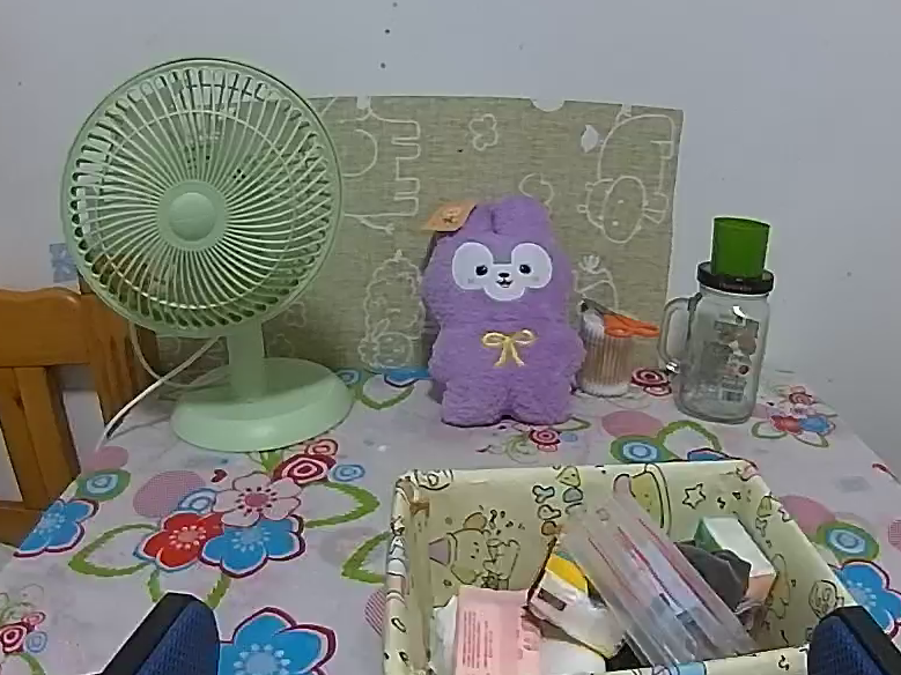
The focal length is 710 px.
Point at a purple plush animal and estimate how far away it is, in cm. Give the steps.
Location: (502, 331)
Opposite edges: (435, 318), (568, 307)
Apparent size = sqrt((568 - 435)^2 + (318 - 307)^2) = 133 px
Actual size: about 12.1 cm
Depth = focal length * actual size / apparent size = 710 * 12.1 / 133 = 64.6 cm
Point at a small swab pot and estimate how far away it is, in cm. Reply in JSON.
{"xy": [606, 354], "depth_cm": 68.6}
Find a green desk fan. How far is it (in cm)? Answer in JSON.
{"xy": [201, 238], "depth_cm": 46.1}
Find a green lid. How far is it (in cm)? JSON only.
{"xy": [739, 247], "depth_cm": 60.0}
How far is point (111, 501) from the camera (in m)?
0.495
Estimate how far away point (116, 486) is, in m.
0.514
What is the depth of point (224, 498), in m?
0.511
